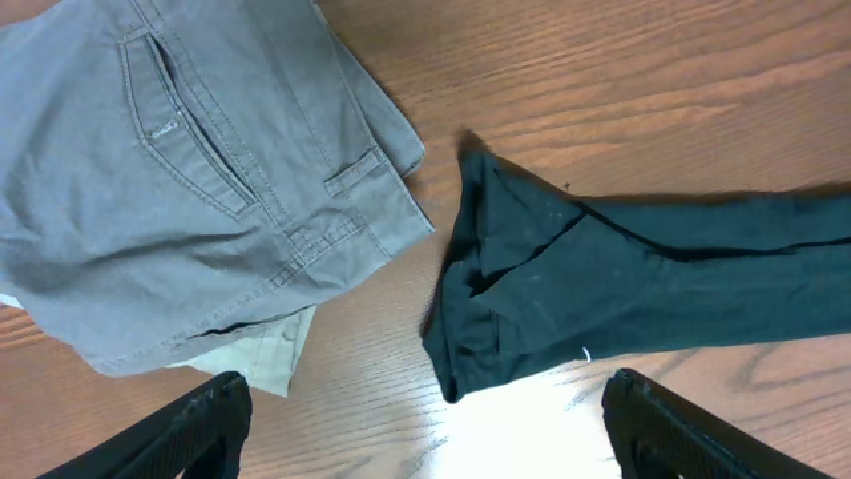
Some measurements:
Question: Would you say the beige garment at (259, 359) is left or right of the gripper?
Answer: Left

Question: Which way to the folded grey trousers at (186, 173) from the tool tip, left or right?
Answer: Left

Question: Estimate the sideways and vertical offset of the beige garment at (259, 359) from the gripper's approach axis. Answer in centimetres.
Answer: Left: 13.0 centimetres, down: 15.6 centimetres

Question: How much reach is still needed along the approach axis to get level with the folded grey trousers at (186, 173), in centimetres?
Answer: 17.5 centimetres

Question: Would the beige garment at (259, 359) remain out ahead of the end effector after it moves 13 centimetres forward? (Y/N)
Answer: Y

